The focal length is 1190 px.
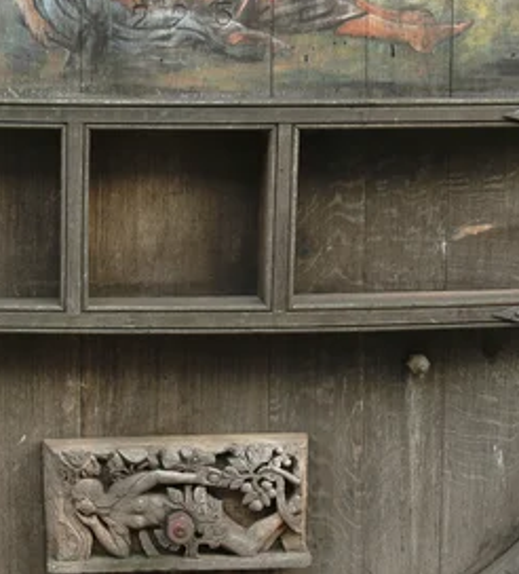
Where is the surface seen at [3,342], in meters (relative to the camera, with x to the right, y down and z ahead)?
(-0.53, 0.12, 2.48)

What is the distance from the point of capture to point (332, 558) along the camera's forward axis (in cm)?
267

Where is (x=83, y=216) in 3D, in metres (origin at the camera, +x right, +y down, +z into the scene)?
(-0.35, -0.14, 2.33)

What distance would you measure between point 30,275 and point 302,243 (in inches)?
22.6

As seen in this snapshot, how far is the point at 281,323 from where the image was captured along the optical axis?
2.39 metres

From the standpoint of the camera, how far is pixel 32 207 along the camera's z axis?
2.45 m

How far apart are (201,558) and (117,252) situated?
25.4 inches

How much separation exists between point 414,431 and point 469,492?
19 cm

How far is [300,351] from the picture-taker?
8.41 feet

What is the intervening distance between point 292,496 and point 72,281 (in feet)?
2.11

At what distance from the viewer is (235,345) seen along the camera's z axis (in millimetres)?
2530

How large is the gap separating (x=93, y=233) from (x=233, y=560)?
2.38 ft

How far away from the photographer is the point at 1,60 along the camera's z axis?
7.67ft

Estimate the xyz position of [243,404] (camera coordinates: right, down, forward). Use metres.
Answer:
(-0.03, 0.24, 2.56)

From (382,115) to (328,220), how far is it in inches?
11.0

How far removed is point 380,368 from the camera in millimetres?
2600

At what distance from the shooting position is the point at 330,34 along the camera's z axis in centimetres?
241

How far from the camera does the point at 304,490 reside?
2.54 meters
